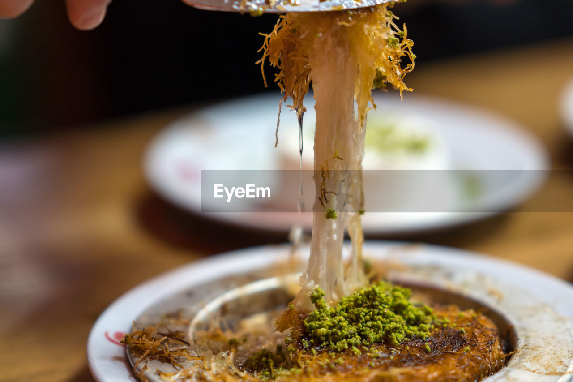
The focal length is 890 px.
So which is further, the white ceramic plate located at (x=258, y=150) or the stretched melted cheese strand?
white ceramic plate
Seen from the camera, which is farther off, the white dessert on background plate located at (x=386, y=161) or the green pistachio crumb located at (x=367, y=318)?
white dessert on background plate
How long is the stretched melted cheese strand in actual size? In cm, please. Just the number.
9
